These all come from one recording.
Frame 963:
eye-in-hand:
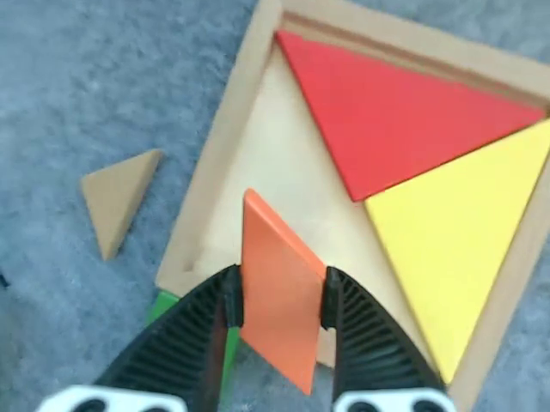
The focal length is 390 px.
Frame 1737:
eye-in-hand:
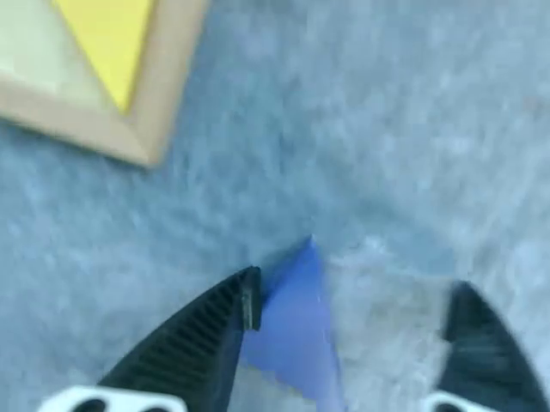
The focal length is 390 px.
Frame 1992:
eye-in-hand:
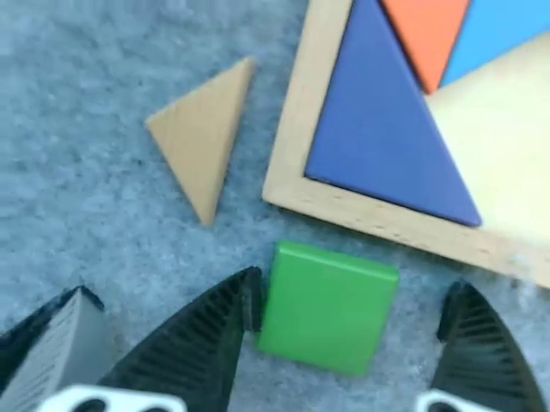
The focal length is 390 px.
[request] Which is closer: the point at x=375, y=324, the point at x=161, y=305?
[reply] The point at x=375, y=324, it seems.
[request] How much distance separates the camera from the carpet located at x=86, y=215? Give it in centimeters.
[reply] It's 13 cm away.
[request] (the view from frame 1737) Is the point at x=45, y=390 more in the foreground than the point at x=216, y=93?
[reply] No
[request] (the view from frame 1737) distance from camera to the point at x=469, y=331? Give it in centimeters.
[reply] Approximately 9 cm.
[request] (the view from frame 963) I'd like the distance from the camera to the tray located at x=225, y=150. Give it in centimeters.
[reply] Looks like 14 cm.
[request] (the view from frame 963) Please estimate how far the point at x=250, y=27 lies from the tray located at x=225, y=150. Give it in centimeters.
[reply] 5 cm or so.
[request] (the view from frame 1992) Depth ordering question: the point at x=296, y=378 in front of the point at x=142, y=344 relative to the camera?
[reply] No
